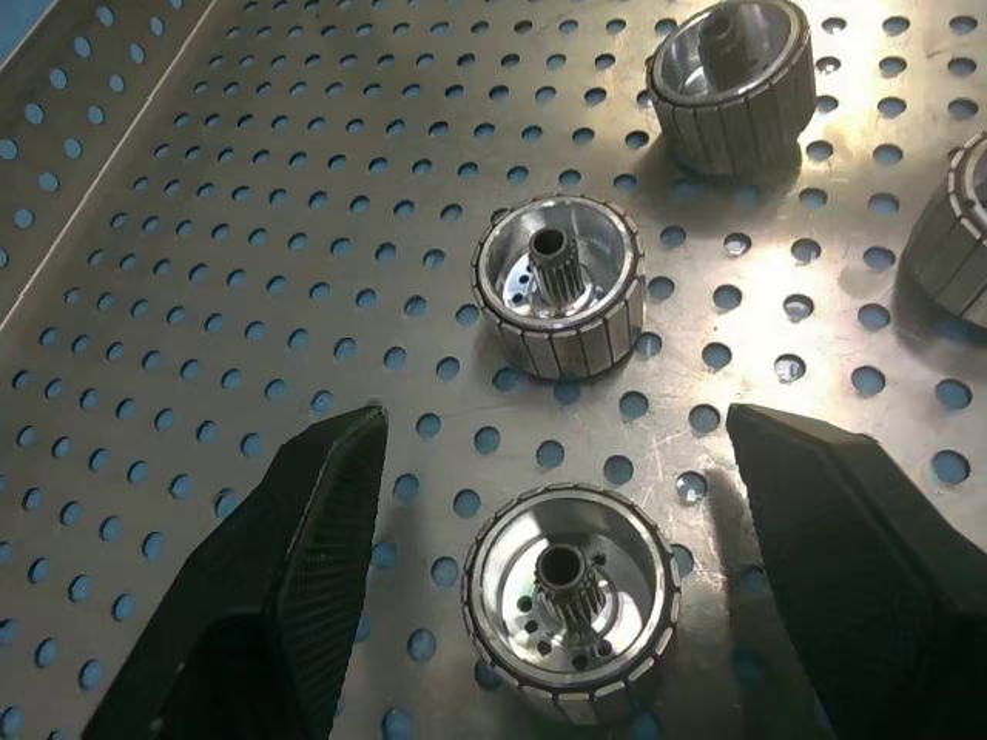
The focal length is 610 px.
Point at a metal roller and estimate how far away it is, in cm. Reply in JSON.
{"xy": [731, 77], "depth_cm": 13.6}
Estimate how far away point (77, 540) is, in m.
0.153
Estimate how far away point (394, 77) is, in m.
0.199
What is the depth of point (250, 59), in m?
0.228
